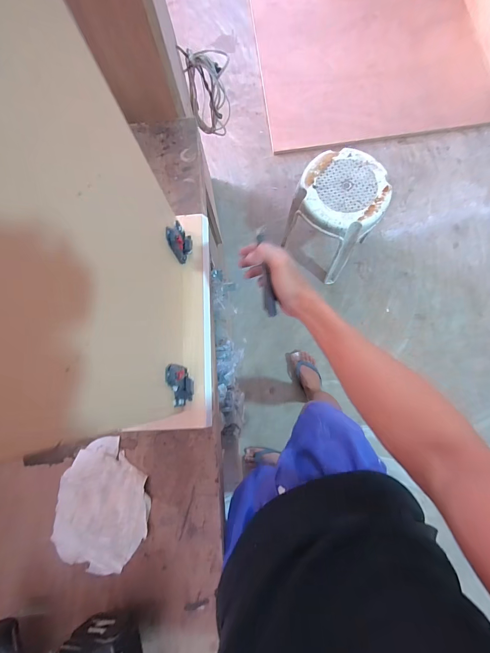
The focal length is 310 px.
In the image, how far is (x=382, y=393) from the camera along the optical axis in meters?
0.357

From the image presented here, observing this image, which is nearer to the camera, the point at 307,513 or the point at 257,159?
the point at 307,513

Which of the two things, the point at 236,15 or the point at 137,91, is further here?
the point at 236,15

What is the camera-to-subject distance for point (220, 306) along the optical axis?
103.2cm

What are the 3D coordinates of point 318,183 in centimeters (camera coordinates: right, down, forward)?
(26.3, -51.6, 110.4)

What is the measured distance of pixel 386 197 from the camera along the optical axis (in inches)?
42.55

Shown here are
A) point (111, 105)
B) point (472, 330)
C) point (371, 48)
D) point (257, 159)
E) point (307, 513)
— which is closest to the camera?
point (111, 105)

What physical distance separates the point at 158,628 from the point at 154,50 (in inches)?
45.56

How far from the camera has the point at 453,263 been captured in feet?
4.969

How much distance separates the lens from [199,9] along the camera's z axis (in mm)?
1972

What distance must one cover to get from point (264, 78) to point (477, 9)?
133.2 cm

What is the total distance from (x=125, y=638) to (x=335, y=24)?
9.319ft

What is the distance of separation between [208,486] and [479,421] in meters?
1.275

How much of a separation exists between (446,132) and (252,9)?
142.2cm

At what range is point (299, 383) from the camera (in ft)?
4.474

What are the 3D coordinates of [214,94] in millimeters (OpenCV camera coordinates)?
(-101, -773, 1022)

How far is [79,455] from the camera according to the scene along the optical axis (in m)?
0.560

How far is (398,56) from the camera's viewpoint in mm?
1861

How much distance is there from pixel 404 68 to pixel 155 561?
261.8cm

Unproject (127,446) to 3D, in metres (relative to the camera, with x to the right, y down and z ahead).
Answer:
(-0.218, 0.223, 0.570)

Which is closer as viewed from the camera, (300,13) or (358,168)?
(358,168)

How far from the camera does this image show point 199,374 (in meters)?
0.560

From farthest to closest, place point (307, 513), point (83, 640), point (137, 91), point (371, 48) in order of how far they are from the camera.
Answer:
point (371, 48)
point (137, 91)
point (83, 640)
point (307, 513)
